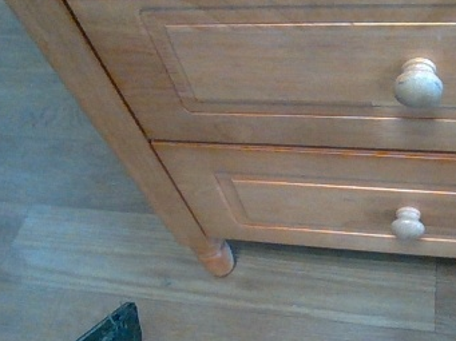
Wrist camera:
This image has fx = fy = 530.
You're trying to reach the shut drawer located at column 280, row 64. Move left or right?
My answer: left.
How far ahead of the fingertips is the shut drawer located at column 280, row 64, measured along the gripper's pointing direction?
217 millimeters or so.
